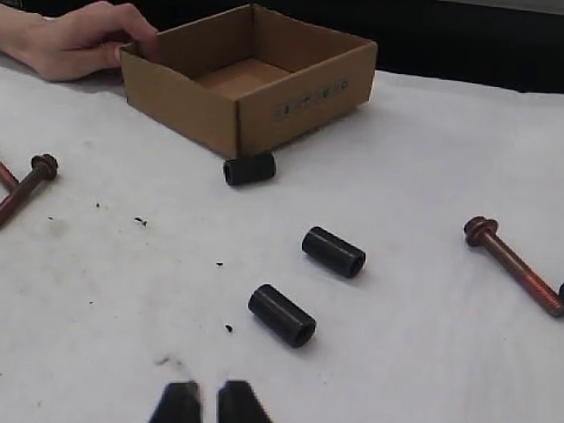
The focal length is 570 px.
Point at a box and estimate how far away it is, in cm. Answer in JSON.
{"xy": [246, 79], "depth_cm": 51.3}
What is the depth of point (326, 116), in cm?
44.3
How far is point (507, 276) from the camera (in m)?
0.326
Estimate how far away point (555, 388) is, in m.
0.271
